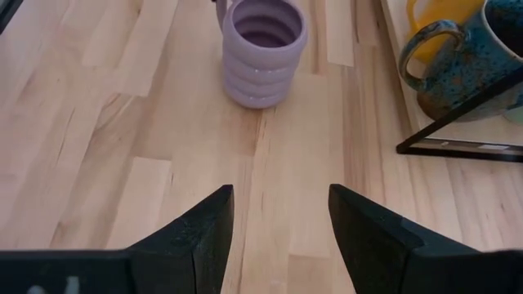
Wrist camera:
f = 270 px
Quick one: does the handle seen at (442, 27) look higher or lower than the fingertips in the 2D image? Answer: higher
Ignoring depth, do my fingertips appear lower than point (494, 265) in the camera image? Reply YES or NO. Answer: NO
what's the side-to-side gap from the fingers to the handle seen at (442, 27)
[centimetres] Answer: right: 15.0 centimetres
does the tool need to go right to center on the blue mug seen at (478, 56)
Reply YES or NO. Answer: YES
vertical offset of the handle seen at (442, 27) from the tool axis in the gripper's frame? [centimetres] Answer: up: 7.5 centimetres
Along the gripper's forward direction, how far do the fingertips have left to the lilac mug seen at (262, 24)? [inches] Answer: ~8.7 inches
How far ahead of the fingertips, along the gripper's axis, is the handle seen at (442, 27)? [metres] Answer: ~0.159 metres
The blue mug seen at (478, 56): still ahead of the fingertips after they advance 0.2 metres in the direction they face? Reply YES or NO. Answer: NO
